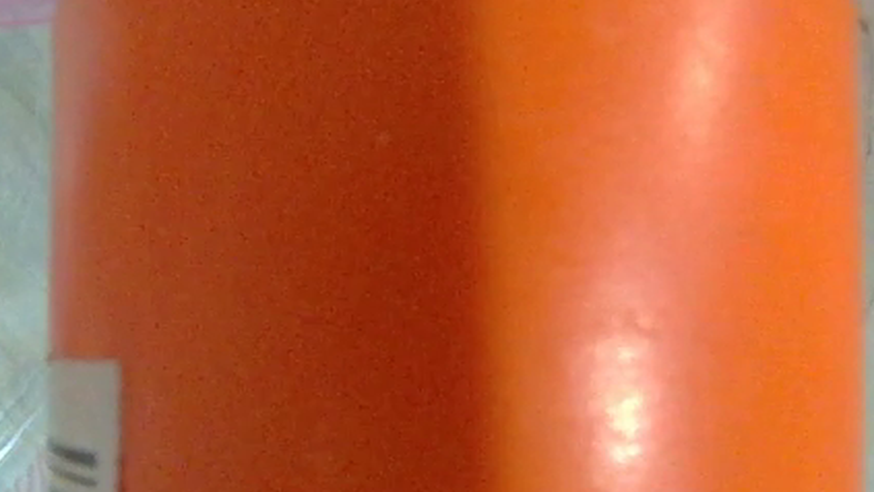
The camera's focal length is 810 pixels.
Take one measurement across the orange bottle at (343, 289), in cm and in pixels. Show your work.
True span ≈ 5.6 cm
Endpoints: (52, 289), (858, 289)
Span in the image = 858 − 52 = 806 px
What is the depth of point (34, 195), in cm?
19.1
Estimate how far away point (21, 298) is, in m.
0.241
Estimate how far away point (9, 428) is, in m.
0.354
